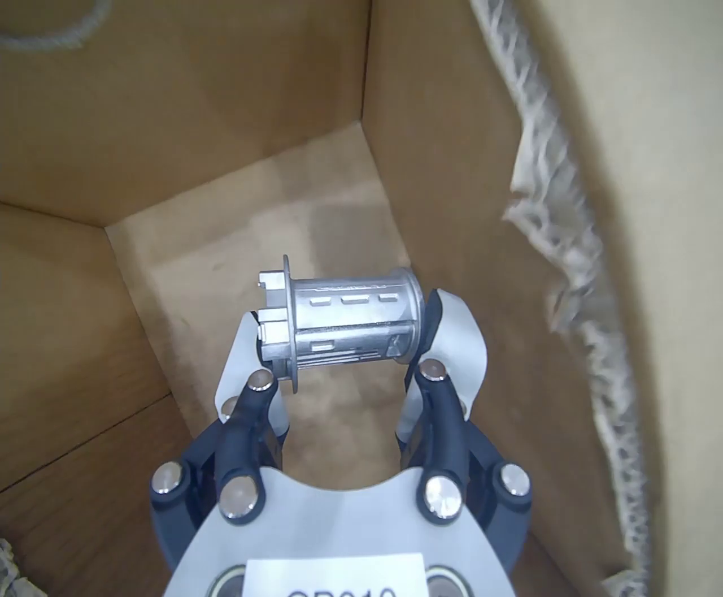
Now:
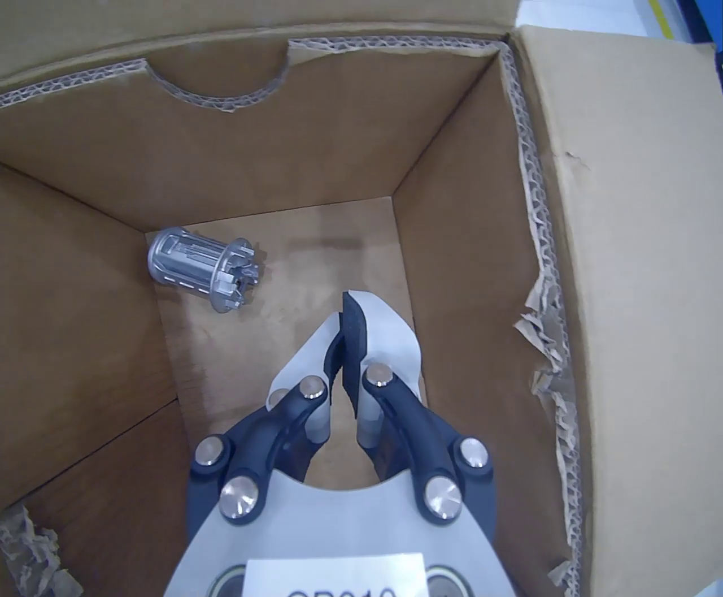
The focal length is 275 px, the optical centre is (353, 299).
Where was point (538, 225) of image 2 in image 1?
[503, 44]
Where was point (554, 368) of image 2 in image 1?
[577, 283]
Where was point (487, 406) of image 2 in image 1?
[501, 359]
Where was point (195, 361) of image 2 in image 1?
[180, 353]
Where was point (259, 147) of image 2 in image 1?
[142, 86]
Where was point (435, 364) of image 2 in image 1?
hidden
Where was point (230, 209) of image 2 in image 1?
[174, 182]
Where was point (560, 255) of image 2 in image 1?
[552, 82]
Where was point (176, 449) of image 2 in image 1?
[175, 444]
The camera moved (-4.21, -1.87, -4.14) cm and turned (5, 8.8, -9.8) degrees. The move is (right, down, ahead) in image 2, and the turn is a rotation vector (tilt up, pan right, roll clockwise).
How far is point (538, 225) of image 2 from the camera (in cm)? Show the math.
In image 1: (503, 44)
Lens distortion: too large to triangulate
Estimated depth ≈ 11.2 cm
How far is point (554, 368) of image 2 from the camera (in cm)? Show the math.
In image 1: (577, 283)
Lens distortion: too large to triangulate
Estimated depth ≈ 11.5 cm
